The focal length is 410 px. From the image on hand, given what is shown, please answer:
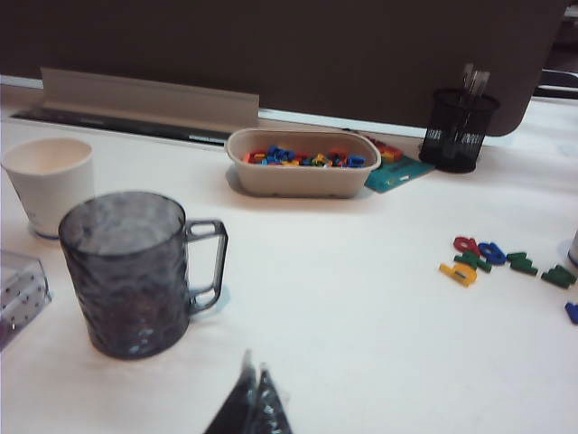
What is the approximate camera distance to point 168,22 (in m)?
0.64

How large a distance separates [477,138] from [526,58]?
5.71 inches

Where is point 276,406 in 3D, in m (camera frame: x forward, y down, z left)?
(0.251, 0.116, 0.011)

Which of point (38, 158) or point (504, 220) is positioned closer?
point (38, 158)

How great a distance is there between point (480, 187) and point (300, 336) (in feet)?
1.21

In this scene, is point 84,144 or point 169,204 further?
point 84,144

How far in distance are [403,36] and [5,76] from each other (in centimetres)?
68.8

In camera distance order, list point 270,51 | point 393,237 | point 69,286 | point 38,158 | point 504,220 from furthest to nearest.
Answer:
point 270,51 > point 504,220 > point 393,237 > point 38,158 > point 69,286

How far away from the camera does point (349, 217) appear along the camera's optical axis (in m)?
0.47

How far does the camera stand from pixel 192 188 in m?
0.50

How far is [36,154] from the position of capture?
38.2 cm

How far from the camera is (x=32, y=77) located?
2.388ft

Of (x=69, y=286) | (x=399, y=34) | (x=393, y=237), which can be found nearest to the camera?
(x=69, y=286)

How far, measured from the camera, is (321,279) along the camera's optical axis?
377mm

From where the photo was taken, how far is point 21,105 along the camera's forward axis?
0.68m

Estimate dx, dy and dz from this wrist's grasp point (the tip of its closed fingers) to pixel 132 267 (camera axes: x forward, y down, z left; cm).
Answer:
(14.9, -0.7, 8.7)

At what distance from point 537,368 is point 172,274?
279mm

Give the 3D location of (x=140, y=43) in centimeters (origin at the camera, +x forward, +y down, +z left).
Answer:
(66.7, -27.8, 24.9)

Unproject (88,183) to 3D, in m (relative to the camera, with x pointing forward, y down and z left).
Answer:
(0.373, -0.029, 0.186)

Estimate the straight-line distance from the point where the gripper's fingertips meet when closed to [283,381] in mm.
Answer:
206

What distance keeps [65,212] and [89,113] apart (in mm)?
382

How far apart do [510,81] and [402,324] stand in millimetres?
464

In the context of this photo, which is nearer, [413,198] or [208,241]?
[208,241]

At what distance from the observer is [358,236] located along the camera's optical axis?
441 mm

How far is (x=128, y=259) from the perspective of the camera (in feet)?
0.79

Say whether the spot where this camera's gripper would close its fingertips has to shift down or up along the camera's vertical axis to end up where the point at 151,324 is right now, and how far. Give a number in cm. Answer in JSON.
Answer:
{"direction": "down", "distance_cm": 3.6}

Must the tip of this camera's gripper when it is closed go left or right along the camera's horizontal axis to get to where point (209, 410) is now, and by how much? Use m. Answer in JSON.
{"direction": "left", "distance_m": 0.046}
